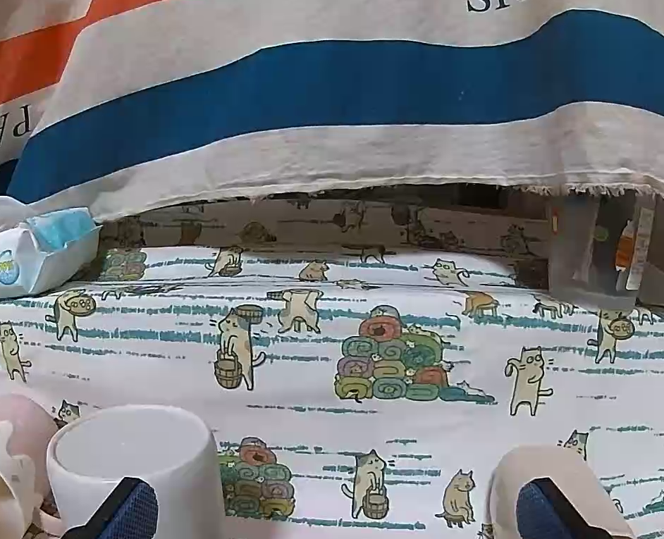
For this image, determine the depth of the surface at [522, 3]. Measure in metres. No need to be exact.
0.25
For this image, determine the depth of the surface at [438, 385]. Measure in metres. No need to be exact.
0.27
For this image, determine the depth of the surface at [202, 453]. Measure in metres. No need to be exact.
0.15
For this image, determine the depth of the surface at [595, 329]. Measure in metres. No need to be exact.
0.27
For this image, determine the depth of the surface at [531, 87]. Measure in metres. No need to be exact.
0.26
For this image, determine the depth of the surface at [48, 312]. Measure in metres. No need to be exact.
0.27
